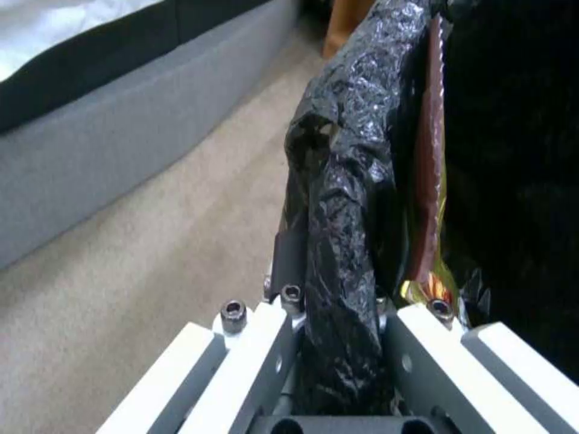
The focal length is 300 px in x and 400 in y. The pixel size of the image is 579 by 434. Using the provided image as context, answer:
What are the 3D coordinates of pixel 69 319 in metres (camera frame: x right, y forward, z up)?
(-0.358, 0.469, -0.122)

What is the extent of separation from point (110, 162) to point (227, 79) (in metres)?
0.34

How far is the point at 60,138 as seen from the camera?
0.45 meters

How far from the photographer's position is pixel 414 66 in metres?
0.13

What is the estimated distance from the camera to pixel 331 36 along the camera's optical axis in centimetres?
114.1

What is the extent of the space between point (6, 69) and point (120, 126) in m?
0.20

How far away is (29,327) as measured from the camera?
449 millimetres

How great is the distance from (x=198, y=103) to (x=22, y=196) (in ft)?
1.18

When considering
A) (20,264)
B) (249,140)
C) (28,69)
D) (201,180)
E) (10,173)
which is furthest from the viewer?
(249,140)

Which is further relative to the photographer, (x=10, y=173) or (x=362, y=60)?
(x=10, y=173)

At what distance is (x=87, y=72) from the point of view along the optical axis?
44.2 cm

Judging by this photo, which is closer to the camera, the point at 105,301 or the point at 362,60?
the point at 362,60

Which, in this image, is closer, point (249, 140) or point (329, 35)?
point (249, 140)

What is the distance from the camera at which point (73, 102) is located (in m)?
0.45

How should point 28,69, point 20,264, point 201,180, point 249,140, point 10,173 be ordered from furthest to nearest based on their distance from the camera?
point 249,140 > point 201,180 > point 20,264 > point 10,173 > point 28,69

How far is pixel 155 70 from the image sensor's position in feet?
1.83

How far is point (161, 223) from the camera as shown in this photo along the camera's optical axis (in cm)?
60.6

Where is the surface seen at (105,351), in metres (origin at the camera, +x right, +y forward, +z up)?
(-0.294, 0.460, -0.157)

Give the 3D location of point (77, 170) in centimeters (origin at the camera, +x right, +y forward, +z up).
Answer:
(-36.7, 49.9, 6.1)

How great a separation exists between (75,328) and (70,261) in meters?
0.10

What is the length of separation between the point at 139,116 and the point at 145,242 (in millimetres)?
181

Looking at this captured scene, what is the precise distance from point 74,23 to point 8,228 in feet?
0.86

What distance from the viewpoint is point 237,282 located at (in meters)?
0.58
